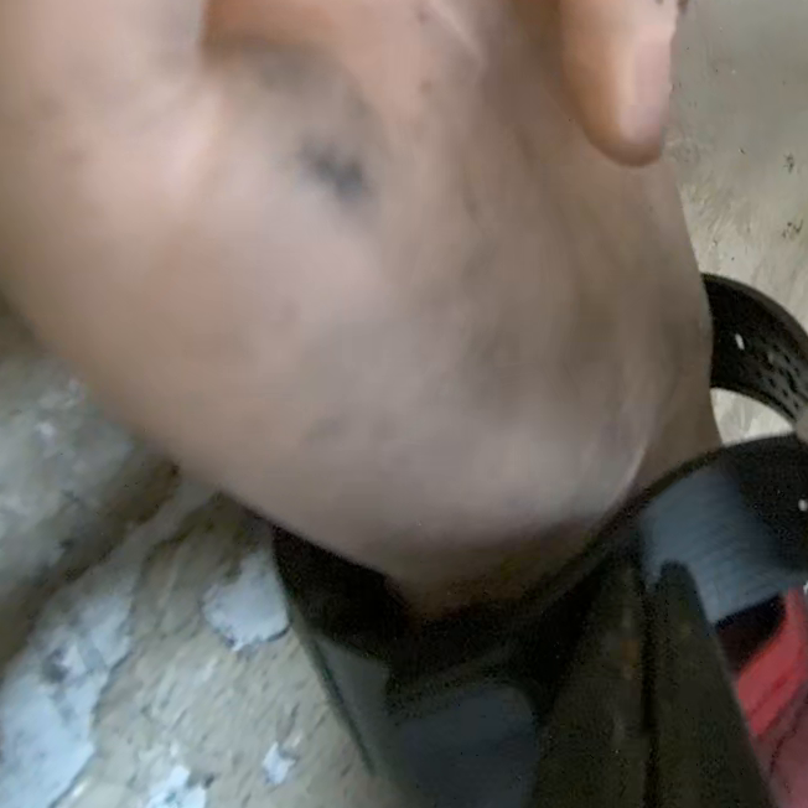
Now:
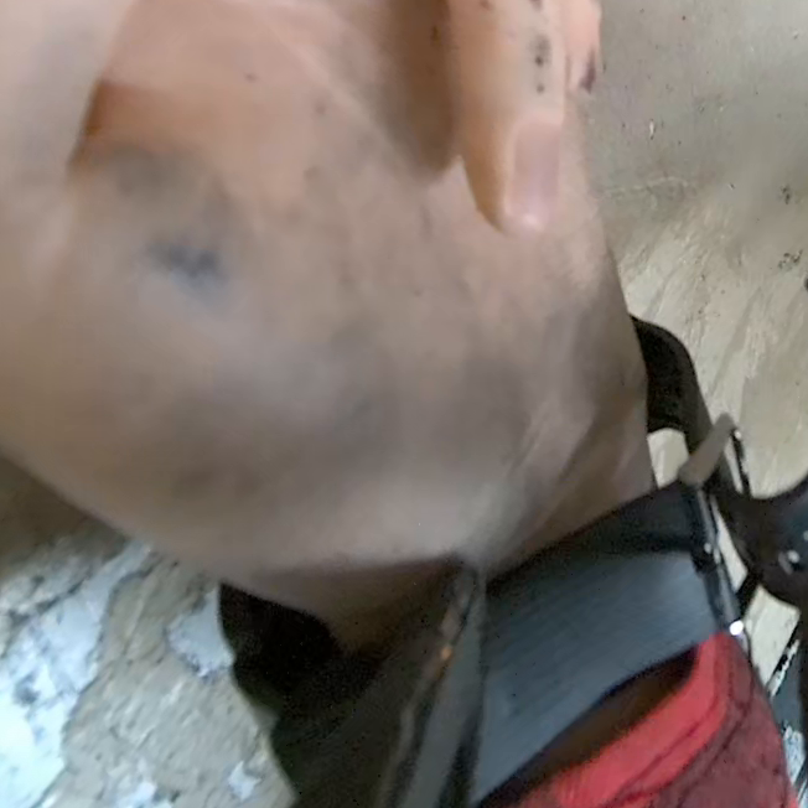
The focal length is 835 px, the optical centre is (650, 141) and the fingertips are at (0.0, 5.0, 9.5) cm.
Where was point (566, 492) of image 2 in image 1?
[651, 443]
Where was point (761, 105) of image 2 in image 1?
[767, 71]
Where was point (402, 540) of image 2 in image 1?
[516, 496]
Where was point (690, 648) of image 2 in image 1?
[775, 598]
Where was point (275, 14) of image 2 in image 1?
out of view
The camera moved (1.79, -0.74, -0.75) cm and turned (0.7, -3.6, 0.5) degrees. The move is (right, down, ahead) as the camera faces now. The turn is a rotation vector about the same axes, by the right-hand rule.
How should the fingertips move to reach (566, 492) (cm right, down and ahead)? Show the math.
Match in image 1: (651, 443)
Lens distortion: small
Without the rotation = (651, 443) rotated by (-0.7, 3.6, -0.5) degrees = (706, 455)
Parallax in x = 706 - 566 = 140 px
Pixels from centre = 706 - 650 = 56 px
Depth = (focal length * move right - pixels from centre * move ahead) / parallax = (835 * 1.79 - 56 * (-0.75)) / 140 = (1494.65 - (-42)) / 140 = 1536.65 / 140 = 11.0 cm
Right of the camera ≈ -1.1 cm
Down from the camera ≈ 4.3 cm
From the fingertips = (right, down, depth) - fingertips = (-1.1, 4.3, 11.0) - (0.0, 5.0, 9.5) = (-1.1, -0.7, 1.5) cm
Would the fingertips close on that exact spot? no
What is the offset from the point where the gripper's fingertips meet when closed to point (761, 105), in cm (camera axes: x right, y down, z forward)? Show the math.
Match in image 1: (767, 71)
Lens distortion: small
Without the rotation = (767, 71) rotated by (-0.7, 3.6, -0.5) degrees = (820, 79)
Parallax in x = 820 - 761 = 59 px
Pixels from centre = 820 - 650 = 170 px
Depth = (focal length * move right - pixels from centre * move ahead) / parallax = (835 * 1.79 - 170 * (-0.75)) / 59 = (1494.65 - (-127.5)) / 59 = 1622.15 / 59 = 27.5 cm
Right of the camera = (x - centre x) * depth / focal length = (761 - 650) * 27.5 / 835 = 3.7 cm
Down from the camera = (y - centre y) * depth / focal length = (105 - 141) * 27.5 / 835 = -1.2 cm
From the fingertips = (right, down, depth) - fingertips = (3.7, -1.2, 27.5) - (0.0, 5.0, 9.5) = (3.7, -6.2, 18.0) cm
Would the fingertips close on that exact spot? no
